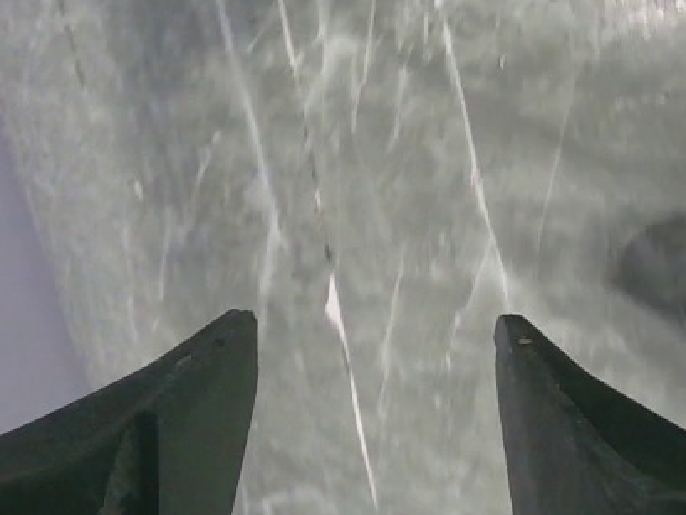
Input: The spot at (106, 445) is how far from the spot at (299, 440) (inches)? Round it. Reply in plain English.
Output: The spot at (106, 445) lies at a distance from the spot at (299, 440) of about 10 in.
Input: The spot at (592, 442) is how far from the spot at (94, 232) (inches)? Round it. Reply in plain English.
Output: The spot at (592, 442) lies at a distance from the spot at (94, 232) of about 18 in.
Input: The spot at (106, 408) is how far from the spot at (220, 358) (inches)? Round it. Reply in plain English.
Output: The spot at (106, 408) lies at a distance from the spot at (220, 358) of about 1 in.
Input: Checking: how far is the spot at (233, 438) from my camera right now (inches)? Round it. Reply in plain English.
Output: The depth of the spot at (233, 438) is 5 in.
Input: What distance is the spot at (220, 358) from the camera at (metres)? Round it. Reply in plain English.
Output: The spot at (220, 358) has a depth from the camera of 0.12 m.
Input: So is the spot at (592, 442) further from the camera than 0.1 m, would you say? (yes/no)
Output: No.
